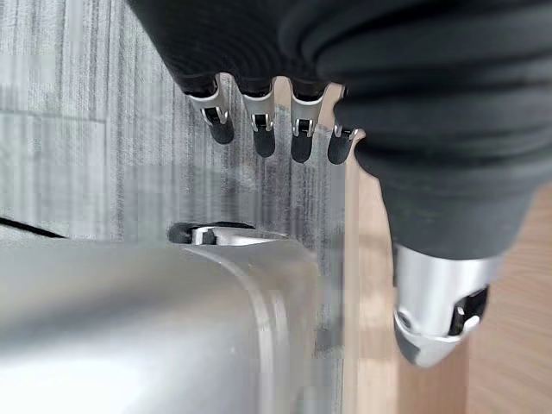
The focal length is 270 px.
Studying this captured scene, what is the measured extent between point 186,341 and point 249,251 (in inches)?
2.54

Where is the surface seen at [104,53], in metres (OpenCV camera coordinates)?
(-0.324, -0.308, 0.499)

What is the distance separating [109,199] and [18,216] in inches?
5.54

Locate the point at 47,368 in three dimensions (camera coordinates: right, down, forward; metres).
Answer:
(-0.057, 0.036, 0.066)

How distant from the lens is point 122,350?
2.99 inches

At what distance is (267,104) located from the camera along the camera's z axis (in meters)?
0.156

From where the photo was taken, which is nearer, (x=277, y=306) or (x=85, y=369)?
(x=85, y=369)

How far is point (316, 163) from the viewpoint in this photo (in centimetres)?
63.4

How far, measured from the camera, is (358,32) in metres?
0.048

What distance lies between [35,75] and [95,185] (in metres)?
0.207

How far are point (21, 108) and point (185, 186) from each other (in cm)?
29.4

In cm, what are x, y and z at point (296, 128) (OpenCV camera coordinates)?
(0.9, -5.8, 16.8)

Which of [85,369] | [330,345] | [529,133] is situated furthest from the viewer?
[330,345]

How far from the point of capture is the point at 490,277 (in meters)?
0.062

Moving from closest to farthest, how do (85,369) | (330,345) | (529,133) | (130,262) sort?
1. (529,133)
2. (85,369)
3. (130,262)
4. (330,345)

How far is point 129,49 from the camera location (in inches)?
20.11

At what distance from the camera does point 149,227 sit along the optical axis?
0.529 meters

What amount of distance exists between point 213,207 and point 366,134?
0.529m

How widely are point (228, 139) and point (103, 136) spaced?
452 millimetres

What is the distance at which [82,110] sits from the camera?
49.1 cm

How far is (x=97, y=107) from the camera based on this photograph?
49.8 centimetres

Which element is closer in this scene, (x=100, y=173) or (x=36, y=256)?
(x=36, y=256)

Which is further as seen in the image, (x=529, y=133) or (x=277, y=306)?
(x=277, y=306)
